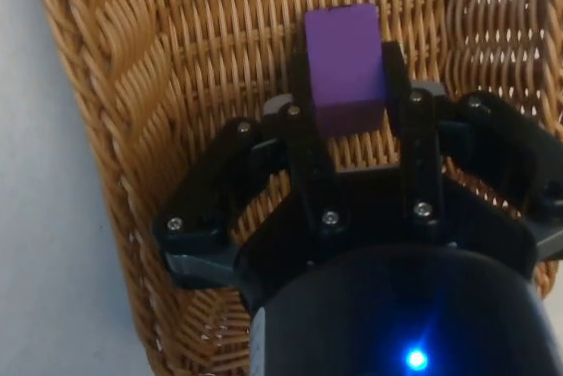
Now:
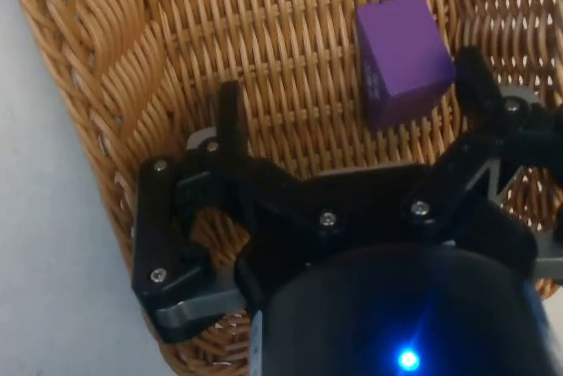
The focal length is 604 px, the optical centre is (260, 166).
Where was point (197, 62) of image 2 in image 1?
[201, 75]
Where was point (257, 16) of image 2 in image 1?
[263, 35]
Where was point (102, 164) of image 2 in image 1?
[108, 166]
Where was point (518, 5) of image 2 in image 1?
[508, 39]
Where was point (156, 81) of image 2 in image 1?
[162, 90]
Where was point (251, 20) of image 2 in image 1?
[257, 38]
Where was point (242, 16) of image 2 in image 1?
[248, 34]
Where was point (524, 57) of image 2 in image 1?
[511, 88]
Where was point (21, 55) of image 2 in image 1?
[27, 58]
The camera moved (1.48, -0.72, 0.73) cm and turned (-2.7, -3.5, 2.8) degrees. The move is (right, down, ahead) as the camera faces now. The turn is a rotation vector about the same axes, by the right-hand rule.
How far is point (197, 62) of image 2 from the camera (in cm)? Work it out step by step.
Match in image 1: (201, 75)
Lens distortion: small
Without the rotation = (201, 75) rotated by (2.7, 3.5, -2.8) degrees = (233, 48)
Parallax in x = 233 − 197 = 36 px
Pixels from centre = 233 − 260 = -27 px
Depth = (focal length × move right − pixels from centre × move ahead) ÷ parallax = (604 × 1.48 − (-27) × 0.73) ÷ 36 = (893.92 − (-19.71)) ÷ 36 = 913.63 ÷ 36 = 25.4 cm
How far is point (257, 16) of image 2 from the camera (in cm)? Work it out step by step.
Match in image 1: (263, 35)
Lens distortion: small
Without the rotation = (263, 35) rotated by (2.7, 3.5, -2.8) degrees = (293, 4)
Parallax in x = 293 − 257 = 36 px
Pixels from centre = 293 − 260 = 33 px
Depth = (focal length × move right − pixels from centre × move ahead) ÷ parallax = (604 × 1.48 − 33 × 0.73) ÷ 36 = (893.92 − 24.09) ÷ 36 = 869.83 ÷ 36 = 24.2 cm
